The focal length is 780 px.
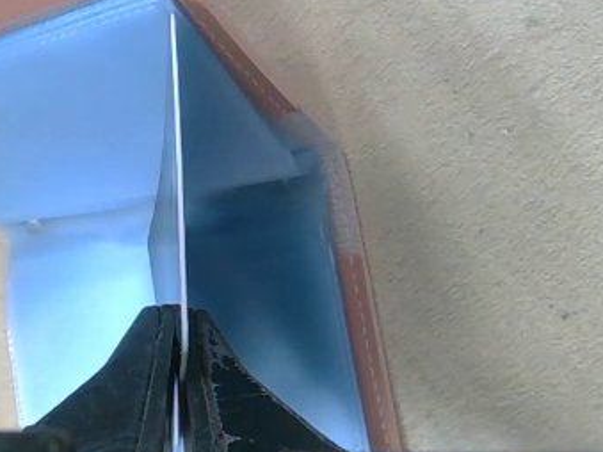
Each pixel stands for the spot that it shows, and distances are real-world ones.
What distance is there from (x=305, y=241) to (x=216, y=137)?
29mm

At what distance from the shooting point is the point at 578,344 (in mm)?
158

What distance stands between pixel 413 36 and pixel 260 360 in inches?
2.93

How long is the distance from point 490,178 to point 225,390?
82 millimetres

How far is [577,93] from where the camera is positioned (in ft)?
0.49

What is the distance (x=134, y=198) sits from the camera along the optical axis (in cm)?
17.5

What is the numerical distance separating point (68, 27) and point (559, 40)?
0.09m

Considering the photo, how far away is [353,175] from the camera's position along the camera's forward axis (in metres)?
0.17

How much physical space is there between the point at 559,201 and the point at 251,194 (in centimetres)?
6.0

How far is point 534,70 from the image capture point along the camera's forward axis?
0.15 metres

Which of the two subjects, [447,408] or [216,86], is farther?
[447,408]

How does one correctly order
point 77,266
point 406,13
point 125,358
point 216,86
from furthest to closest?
point 77,266 > point 406,13 > point 216,86 > point 125,358

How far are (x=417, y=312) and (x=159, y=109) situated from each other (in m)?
0.07

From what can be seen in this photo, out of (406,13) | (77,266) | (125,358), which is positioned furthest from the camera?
(77,266)

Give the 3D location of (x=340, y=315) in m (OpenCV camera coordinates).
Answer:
(0.007, 0.018, 0.163)

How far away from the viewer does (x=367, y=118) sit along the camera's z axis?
0.17 metres

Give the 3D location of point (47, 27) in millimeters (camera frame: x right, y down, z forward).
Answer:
(-43, -33, 124)

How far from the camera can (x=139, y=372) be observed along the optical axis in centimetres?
10.3

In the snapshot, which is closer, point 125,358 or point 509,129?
point 125,358

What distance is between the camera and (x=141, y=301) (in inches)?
7.29

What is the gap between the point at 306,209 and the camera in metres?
0.16

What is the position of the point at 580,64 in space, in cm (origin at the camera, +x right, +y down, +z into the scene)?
(5.0, -3.0, 14.9)

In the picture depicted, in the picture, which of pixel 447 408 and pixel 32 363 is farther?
pixel 32 363
